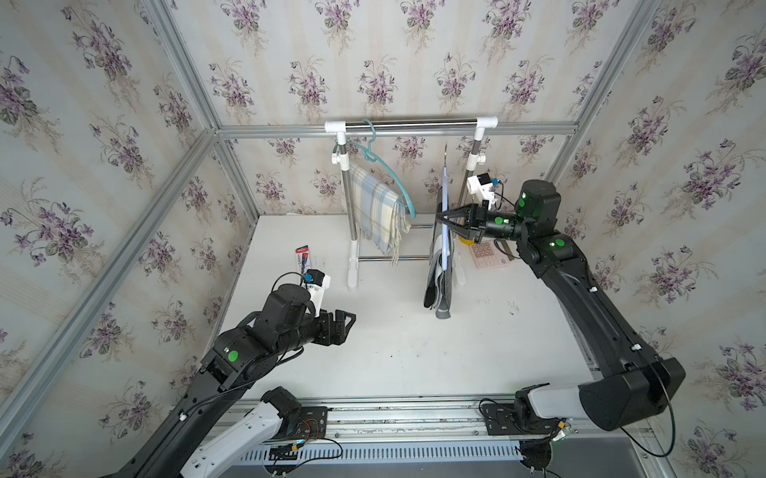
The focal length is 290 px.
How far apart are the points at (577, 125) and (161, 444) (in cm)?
126.9
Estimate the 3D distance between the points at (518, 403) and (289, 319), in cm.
55.8
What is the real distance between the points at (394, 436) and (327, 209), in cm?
85.2
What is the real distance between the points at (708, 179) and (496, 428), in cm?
74.3
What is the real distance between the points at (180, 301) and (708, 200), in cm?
131.7
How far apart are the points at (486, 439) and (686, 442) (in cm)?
43.6
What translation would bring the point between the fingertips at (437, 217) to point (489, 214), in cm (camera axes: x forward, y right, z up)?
-4.6, 9.8, 0.2
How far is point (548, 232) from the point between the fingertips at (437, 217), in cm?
21.8
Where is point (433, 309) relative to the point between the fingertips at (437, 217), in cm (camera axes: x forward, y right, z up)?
14.8, 1.6, -23.6
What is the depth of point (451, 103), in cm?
93.6
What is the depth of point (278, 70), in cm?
84.7
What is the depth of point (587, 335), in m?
0.46
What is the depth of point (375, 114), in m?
0.96
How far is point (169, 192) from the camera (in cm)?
73.4
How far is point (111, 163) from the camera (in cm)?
61.6
